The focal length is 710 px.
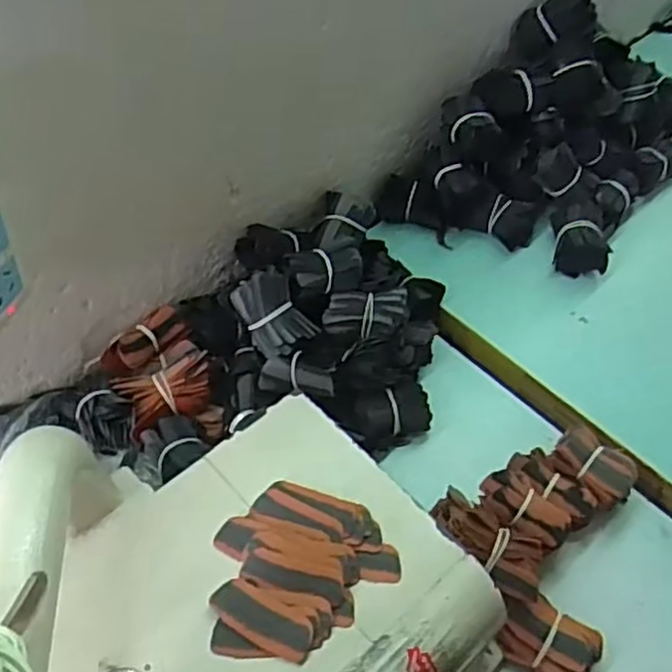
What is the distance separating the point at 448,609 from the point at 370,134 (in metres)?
0.487

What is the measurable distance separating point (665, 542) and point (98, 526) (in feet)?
1.544

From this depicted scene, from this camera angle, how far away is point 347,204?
0.738 metres

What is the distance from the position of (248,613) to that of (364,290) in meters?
0.340

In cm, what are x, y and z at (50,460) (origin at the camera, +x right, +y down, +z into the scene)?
(-15.6, 6.8, 38.9)

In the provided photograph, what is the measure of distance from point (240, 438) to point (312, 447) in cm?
5.4

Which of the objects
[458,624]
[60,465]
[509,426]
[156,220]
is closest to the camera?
[60,465]

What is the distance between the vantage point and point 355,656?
17.17 inches

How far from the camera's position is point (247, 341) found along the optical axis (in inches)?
26.38

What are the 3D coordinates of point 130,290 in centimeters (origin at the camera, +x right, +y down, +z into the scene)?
(-18.5, -4.1, 64.4)

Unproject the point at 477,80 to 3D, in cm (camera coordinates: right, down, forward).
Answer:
(16.1, -29.0, 81.0)

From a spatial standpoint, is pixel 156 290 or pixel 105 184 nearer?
pixel 105 184

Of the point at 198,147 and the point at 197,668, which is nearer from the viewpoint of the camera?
the point at 197,668

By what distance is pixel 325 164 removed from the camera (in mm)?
730

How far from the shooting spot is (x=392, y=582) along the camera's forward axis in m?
0.466

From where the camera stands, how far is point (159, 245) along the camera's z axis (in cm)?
63.5

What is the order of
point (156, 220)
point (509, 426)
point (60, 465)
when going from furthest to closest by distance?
point (509, 426), point (156, 220), point (60, 465)

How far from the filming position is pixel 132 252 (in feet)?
2.017

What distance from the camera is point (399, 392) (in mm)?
664

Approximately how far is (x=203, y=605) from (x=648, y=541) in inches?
15.60

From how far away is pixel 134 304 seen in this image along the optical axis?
66.2cm

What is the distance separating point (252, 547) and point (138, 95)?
338mm
